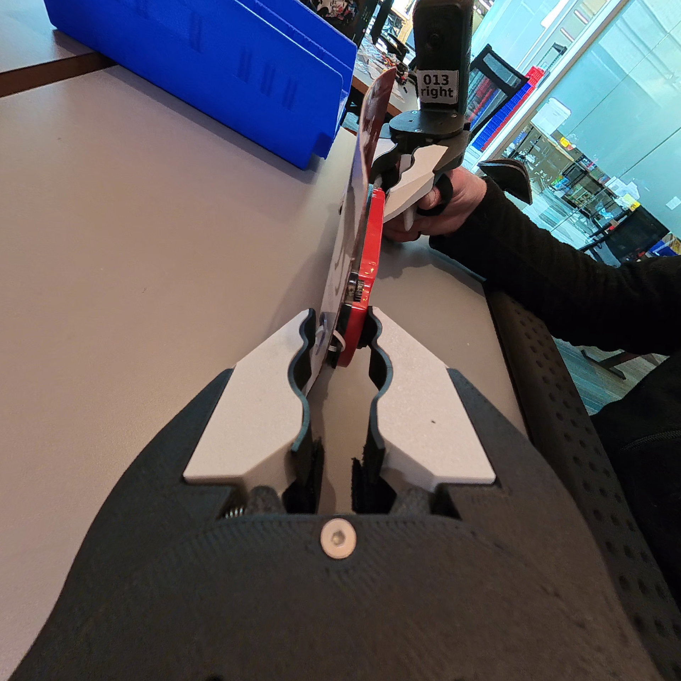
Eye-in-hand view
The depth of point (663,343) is 370 millimetres.
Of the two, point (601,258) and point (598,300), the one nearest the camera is point (598,300).
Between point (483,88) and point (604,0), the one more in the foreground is point (483,88).
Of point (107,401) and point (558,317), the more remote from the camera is point (558,317).
